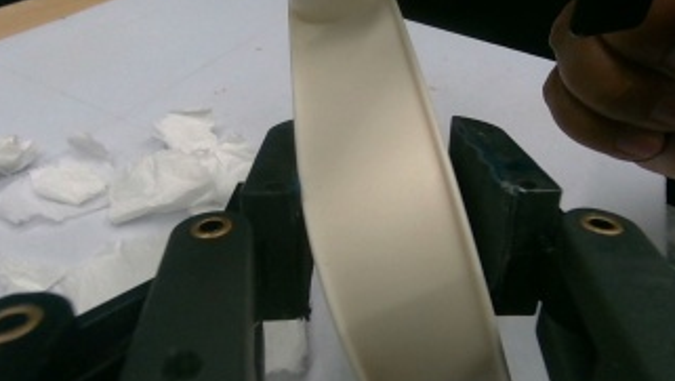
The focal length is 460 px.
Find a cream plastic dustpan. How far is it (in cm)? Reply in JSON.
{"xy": [392, 247], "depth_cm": 7.9}
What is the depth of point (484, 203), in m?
0.091
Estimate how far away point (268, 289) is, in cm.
8.6
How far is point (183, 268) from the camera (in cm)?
6.8
